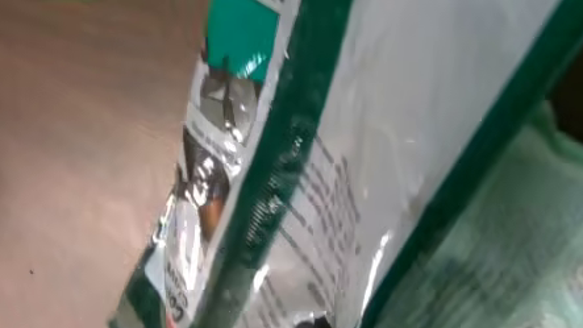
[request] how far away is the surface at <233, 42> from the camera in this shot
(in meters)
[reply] 0.155 m.
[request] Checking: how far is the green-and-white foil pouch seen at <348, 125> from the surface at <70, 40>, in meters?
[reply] 0.153 m.
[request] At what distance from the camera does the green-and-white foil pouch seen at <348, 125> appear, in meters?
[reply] 0.137 m.
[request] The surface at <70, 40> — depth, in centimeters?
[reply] 21.6 cm.
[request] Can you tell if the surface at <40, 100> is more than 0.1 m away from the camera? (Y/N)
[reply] Y.
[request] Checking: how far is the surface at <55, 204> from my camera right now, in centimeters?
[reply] 25.2 cm.
